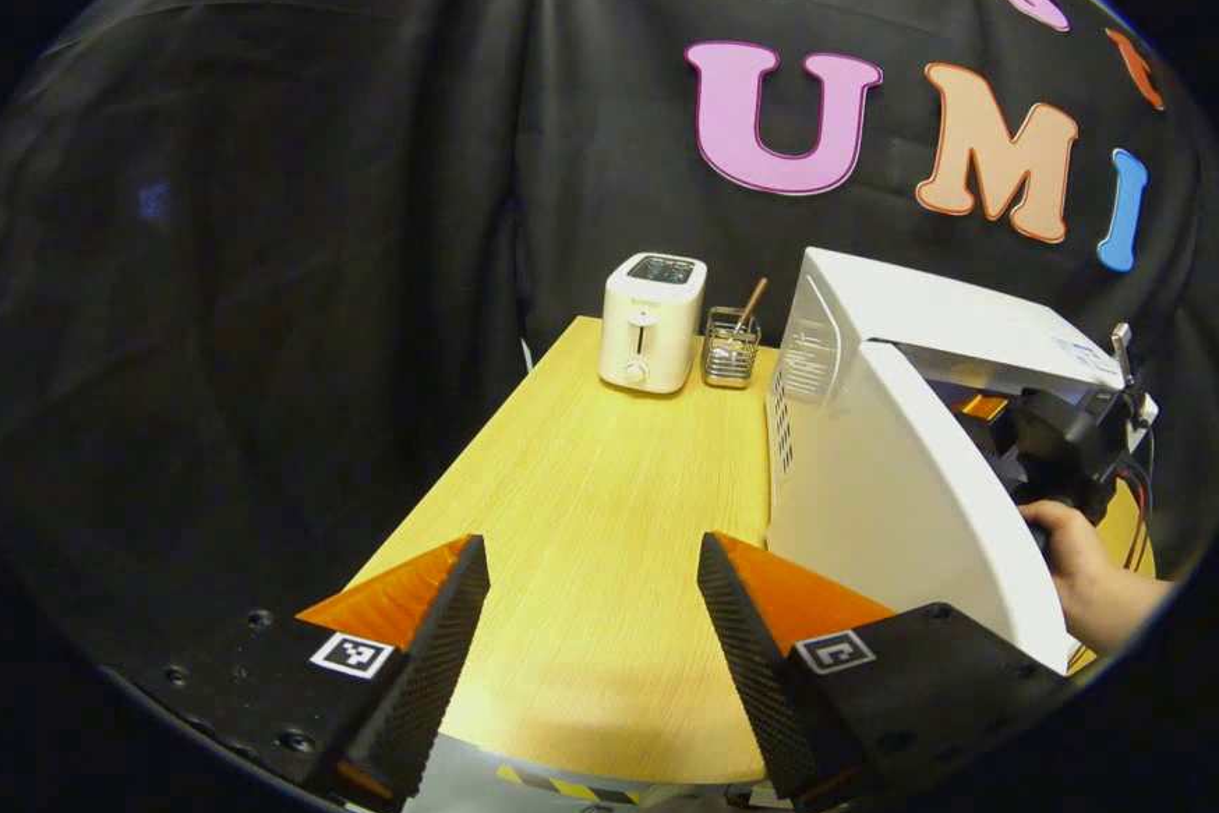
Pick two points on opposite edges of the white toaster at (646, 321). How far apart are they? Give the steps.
Real size: about 11.6 cm
Edges: (603, 316), (696, 328)
Size in pixels = sqrt((696 - 603)^2 + (328 - 316)^2) = 94 px
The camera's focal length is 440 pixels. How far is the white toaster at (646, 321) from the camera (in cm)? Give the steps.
Distance = focal length * real size / size in pixels = 440 * 11.6 / 94 = 54.3 cm
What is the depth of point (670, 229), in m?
0.731
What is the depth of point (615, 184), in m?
0.721
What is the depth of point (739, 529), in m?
0.380
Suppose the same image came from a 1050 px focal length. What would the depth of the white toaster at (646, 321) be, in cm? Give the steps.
Distance = focal length * real size / size in pixels = 1050 * 11.6 / 94 = 129.6 cm
